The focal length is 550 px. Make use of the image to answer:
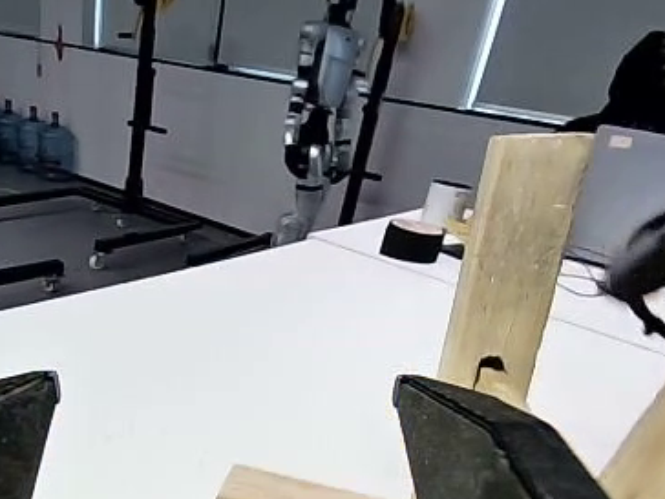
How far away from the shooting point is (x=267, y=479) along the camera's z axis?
32.7 cm

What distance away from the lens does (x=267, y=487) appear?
0.32m

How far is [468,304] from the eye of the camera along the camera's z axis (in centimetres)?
22.6

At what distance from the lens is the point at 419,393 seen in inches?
3.60

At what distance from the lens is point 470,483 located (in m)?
0.07

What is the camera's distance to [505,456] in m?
0.07

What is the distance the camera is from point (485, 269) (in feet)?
0.73
